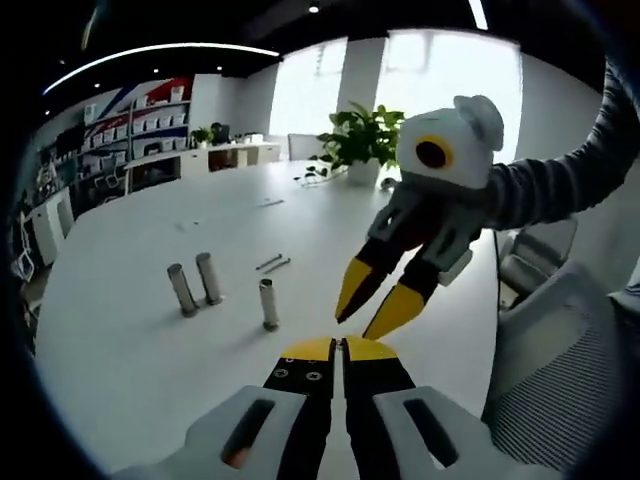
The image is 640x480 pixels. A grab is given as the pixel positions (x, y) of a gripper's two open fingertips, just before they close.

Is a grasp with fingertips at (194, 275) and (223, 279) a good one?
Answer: Yes

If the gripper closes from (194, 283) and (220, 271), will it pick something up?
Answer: Yes

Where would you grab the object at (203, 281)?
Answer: [[193, 283], [224, 274]]

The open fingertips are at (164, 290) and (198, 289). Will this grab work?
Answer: Yes

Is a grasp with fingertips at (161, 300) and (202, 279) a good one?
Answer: No

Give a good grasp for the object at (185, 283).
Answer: [[167, 295], [196, 283]]

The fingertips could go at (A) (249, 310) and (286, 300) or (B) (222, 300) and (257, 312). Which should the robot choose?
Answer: A

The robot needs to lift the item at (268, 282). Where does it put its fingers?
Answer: [[243, 317], [291, 294]]

